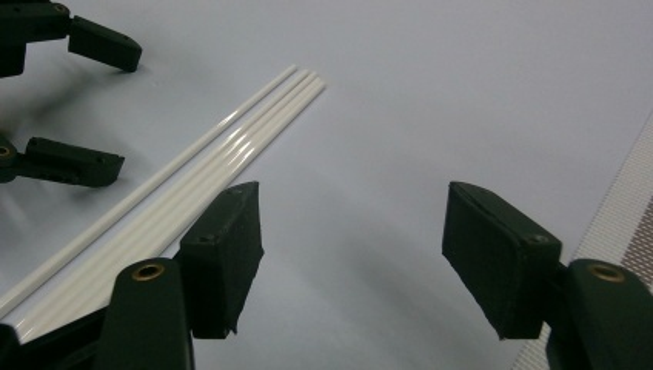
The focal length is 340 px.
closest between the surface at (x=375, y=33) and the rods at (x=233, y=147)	The rods at (x=233, y=147)
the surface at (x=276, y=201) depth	0.170 meters
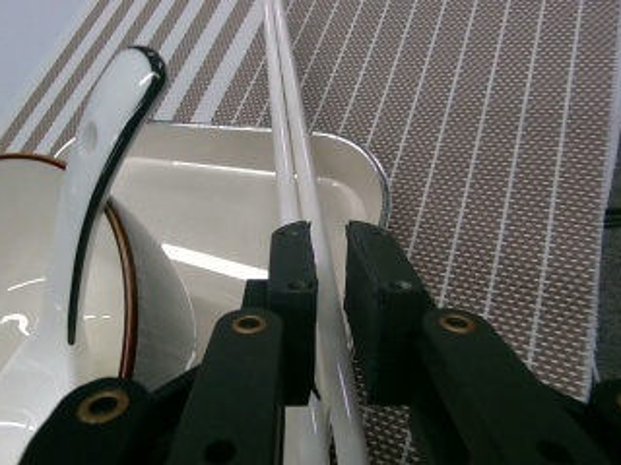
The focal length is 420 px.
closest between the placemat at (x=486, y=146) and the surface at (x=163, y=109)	The placemat at (x=486, y=146)
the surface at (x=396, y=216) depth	0.147 meters
